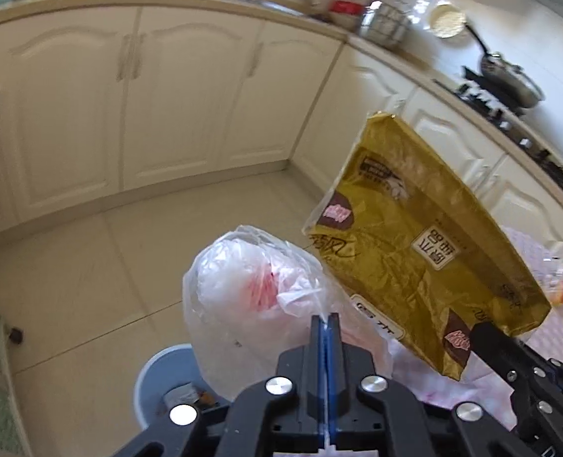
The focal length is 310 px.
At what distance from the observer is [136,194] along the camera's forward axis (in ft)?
3.62

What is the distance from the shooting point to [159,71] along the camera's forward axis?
798 millimetres

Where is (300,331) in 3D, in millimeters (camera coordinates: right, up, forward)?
(7, -41, 116)

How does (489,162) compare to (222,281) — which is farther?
(489,162)

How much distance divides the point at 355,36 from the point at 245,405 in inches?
55.87

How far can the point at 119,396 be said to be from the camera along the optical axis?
2.124 ft

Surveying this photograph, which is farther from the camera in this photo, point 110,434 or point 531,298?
point 110,434

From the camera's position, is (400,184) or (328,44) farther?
(328,44)

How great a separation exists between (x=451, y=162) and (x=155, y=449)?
1.13 m

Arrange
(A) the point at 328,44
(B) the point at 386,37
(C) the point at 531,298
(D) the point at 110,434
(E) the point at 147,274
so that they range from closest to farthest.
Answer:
1. (C) the point at 531,298
2. (D) the point at 110,434
3. (E) the point at 147,274
4. (A) the point at 328,44
5. (B) the point at 386,37

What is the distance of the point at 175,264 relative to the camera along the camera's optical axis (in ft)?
3.30

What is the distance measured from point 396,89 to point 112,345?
1.29 m

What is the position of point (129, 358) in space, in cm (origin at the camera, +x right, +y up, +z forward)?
(-44.0, -35.3, 73.2)

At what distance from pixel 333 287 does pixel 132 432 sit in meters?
0.79

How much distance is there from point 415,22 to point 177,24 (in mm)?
1337

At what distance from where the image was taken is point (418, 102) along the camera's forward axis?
0.98 meters

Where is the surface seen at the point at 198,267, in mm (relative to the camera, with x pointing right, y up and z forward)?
(-36, -16, 130)

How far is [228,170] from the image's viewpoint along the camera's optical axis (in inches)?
53.24

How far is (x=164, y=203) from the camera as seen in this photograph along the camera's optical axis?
1.18 metres

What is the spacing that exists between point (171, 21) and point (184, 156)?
54.3cm

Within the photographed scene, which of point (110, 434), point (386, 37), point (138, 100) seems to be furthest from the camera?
point (386, 37)

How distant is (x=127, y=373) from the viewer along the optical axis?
0.70 m

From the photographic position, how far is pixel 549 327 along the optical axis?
261mm
